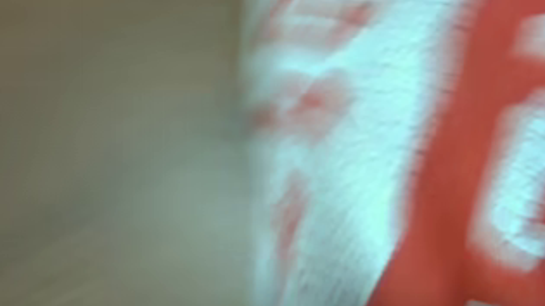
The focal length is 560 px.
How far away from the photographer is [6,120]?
0.18m

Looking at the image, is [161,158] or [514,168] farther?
[161,158]

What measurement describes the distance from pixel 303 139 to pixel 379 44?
0.089 ft

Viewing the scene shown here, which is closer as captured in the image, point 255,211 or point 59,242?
point 255,211

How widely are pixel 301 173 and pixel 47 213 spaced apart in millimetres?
87

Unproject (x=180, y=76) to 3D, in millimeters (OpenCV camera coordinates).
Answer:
(-23, -19, 147)

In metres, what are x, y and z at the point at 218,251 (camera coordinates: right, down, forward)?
(-0.013, 0.025, 0.142)

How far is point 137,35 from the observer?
0.507 feet

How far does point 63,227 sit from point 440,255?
4.41 inches

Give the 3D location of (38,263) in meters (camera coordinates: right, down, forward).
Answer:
(-0.070, 0.034, 0.175)

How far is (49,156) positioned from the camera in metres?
0.17

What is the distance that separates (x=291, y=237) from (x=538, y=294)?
0.06 metres

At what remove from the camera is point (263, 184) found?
13.5 cm

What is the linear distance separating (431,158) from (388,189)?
0.01 m

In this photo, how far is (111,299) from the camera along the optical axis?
160 millimetres

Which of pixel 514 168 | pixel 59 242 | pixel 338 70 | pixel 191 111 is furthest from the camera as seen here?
pixel 59 242

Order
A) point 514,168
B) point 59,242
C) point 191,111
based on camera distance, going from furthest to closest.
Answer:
point 59,242 > point 191,111 > point 514,168

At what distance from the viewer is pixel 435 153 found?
0.11 m

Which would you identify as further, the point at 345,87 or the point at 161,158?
the point at 161,158

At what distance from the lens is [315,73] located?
128mm

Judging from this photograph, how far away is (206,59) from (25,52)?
67mm

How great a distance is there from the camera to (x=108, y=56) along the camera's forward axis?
0.16m

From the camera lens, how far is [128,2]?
0.16 metres
